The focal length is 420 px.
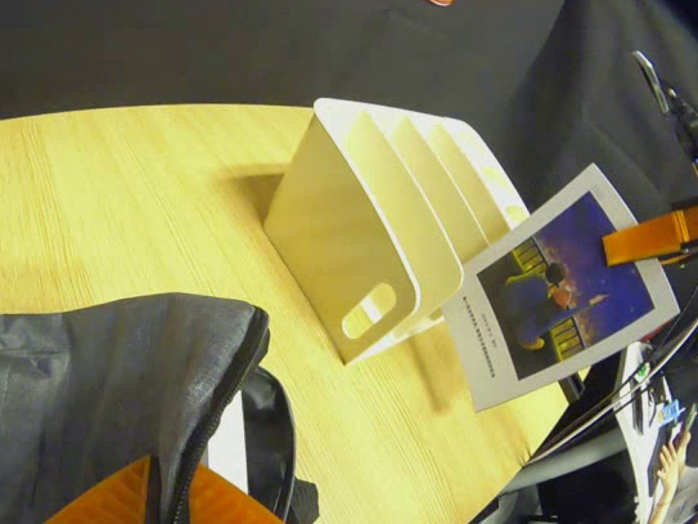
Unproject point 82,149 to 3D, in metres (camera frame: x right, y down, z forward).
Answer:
(-0.330, -0.179, 0.438)

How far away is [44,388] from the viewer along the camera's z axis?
227 millimetres

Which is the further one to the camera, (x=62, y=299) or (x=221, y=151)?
(x=221, y=151)

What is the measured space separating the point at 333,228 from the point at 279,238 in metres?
0.10

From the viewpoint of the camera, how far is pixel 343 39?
65.4 cm

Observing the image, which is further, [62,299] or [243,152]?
[243,152]

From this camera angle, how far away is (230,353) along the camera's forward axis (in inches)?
5.19

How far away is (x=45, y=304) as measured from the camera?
0.967ft

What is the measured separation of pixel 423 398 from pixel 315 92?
0.62 metres

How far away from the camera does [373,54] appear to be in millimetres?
720

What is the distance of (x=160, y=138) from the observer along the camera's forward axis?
522 millimetres

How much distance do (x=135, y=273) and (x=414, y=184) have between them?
0.31 metres

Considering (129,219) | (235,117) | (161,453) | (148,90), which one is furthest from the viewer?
(235,117)

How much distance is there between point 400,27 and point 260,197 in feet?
1.65

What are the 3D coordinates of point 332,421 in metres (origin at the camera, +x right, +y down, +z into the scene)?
(-0.006, 0.175, 0.383)

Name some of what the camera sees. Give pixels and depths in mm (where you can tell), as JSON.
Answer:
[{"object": "wooden table", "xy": [113, 198], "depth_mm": 414}, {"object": "book", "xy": [557, 292]}, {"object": "grey schoolbag", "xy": [13, 408], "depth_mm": 205}, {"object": "dark strap", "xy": [274, 442]}]

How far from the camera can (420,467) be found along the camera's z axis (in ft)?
1.33

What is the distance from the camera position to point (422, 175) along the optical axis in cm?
50.9
